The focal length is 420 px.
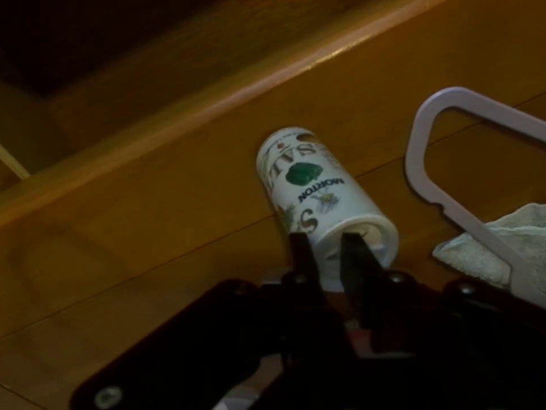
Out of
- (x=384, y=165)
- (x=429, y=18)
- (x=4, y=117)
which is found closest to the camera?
(x=429, y=18)

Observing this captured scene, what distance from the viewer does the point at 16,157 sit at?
37.7 centimetres

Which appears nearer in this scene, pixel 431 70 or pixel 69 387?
pixel 431 70

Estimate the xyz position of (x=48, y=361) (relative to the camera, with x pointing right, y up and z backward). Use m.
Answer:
(-0.184, -0.127, -0.331)

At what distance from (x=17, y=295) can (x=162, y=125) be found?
0.17 meters

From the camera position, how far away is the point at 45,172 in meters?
0.26

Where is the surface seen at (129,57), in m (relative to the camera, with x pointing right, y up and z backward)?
(-0.156, 0.160, -0.445)

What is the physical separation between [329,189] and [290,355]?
3.51 inches

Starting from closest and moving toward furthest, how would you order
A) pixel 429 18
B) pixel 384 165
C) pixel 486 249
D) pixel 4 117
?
pixel 429 18 → pixel 384 165 → pixel 486 249 → pixel 4 117

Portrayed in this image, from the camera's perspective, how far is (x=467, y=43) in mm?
226

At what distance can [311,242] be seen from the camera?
0.548 ft

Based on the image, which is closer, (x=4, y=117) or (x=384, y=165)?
(x=384, y=165)

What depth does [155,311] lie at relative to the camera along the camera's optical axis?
1.036 ft

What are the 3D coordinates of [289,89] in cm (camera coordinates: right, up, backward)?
(0.9, 6.2, -22.4)

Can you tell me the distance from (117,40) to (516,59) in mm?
369

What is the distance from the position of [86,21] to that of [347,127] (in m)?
0.33

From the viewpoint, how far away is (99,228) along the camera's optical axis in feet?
0.85

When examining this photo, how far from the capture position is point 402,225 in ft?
0.98

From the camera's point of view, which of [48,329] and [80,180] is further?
[48,329]

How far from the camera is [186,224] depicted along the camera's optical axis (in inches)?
10.58

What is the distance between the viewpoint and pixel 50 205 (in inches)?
9.58

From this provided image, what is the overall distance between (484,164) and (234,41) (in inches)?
11.44

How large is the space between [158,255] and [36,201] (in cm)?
8.2
